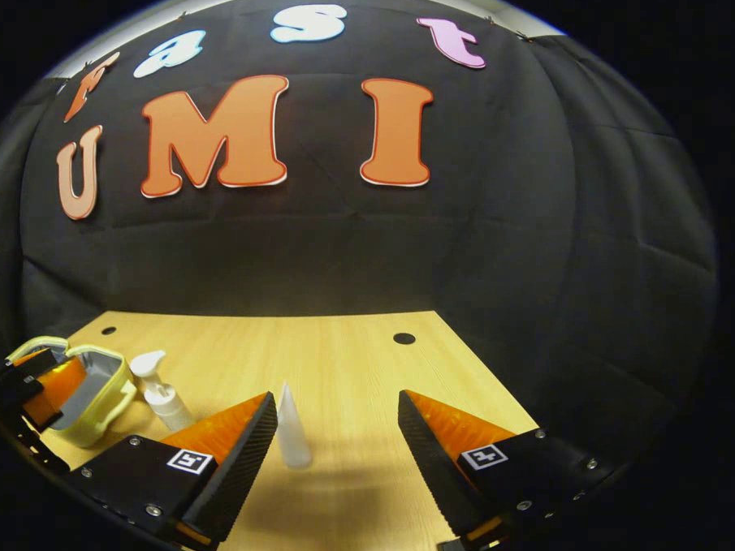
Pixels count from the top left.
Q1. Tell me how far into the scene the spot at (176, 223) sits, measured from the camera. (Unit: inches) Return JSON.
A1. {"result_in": 19.1}

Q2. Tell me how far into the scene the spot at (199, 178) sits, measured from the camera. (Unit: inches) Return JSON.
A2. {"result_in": 17.6}

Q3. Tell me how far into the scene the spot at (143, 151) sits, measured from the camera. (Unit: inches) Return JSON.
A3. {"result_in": 14.7}

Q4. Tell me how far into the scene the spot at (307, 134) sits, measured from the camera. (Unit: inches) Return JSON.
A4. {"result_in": 18.2}

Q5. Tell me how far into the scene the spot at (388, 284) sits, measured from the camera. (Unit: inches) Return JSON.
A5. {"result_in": 26.4}

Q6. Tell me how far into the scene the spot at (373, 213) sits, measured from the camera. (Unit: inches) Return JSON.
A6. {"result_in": 22.6}

